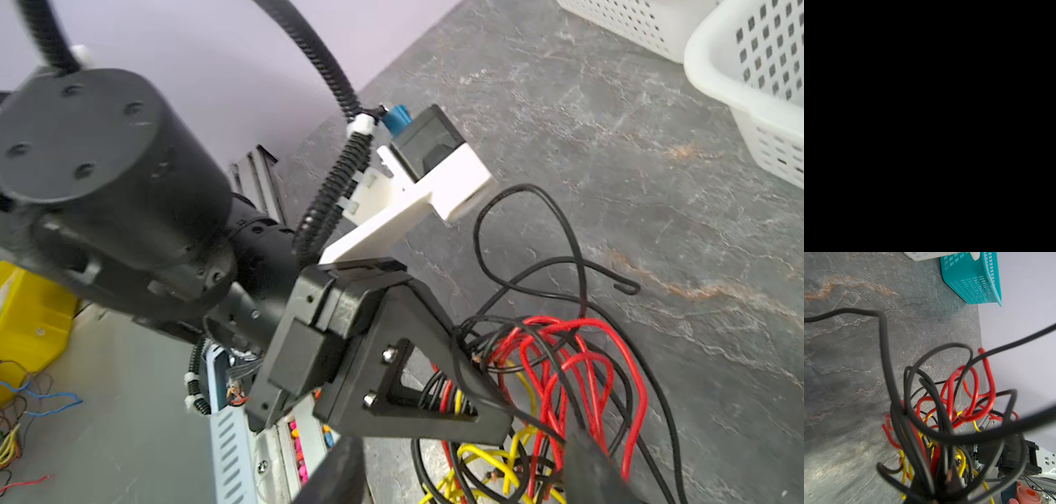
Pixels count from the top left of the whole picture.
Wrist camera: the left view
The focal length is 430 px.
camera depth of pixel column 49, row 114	17.8 cm.
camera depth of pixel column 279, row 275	22.0 cm.
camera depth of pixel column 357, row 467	9.9 cm.
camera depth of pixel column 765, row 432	21.5 cm.
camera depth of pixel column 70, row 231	17.2 cm.
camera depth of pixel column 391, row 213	20.0 cm.
